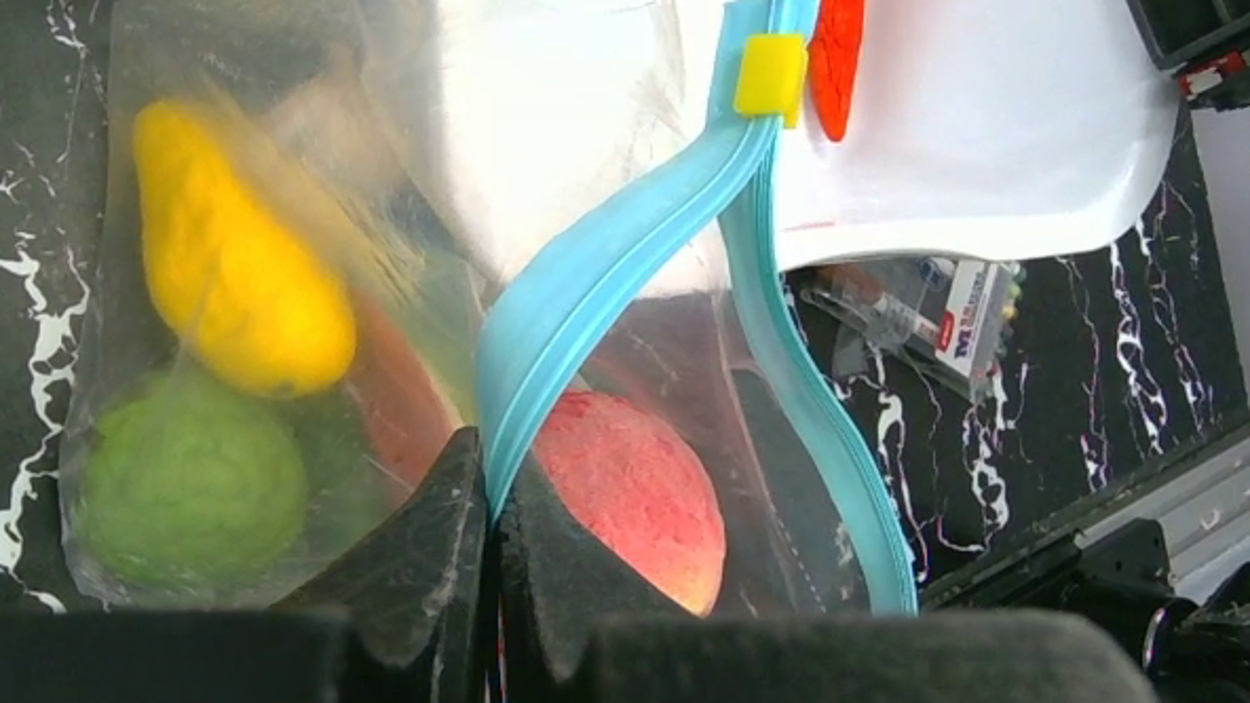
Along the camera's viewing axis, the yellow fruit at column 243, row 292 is 0.275 m out.
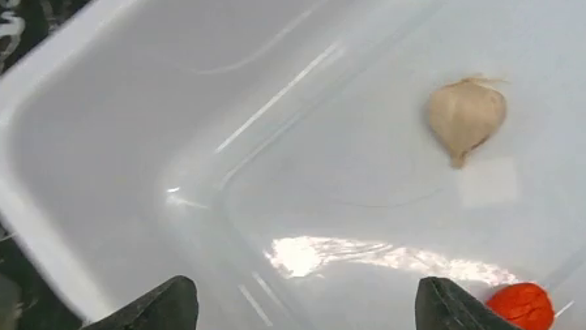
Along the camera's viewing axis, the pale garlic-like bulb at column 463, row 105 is 0.349 m out.
